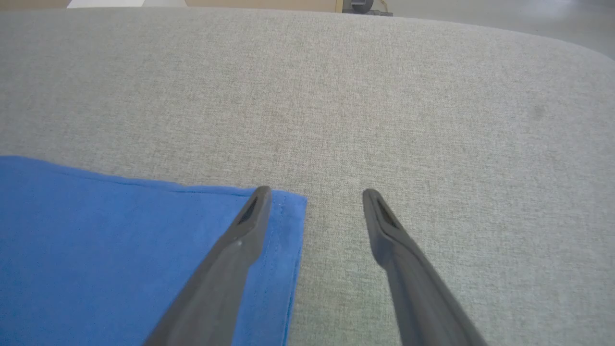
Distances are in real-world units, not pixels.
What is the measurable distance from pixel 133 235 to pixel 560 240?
259mm

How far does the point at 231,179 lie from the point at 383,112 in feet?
0.381

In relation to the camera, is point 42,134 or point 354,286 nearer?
point 354,286

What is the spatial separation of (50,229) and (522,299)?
0.282 m

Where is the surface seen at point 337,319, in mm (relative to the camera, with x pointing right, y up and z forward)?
(15, -77, 123)

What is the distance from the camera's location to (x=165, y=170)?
0.503 feet

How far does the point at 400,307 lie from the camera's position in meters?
0.069

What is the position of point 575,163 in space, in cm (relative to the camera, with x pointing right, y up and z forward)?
(19.1, 0.6, 16.1)

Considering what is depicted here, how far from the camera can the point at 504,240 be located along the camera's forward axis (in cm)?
13.9

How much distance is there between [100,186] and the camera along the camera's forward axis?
14.8 centimetres

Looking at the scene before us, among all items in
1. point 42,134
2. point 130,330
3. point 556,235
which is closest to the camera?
point 130,330

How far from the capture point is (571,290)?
13.1 cm

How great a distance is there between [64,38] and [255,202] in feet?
0.911

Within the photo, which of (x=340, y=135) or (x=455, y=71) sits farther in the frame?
(x=455, y=71)

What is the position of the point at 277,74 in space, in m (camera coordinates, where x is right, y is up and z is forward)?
(-0.024, 0.077, 0.187)

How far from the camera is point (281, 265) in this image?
0.129 meters

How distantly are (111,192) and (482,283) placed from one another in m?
0.227

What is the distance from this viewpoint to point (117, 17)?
225 mm

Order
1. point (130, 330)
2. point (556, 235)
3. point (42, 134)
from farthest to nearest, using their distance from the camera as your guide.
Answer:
1. point (42, 134)
2. point (556, 235)
3. point (130, 330)

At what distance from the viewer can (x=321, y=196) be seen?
14.6cm

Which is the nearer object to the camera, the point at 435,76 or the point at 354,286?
the point at 354,286

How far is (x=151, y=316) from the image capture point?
12.2 cm

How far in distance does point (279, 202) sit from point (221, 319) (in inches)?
3.10
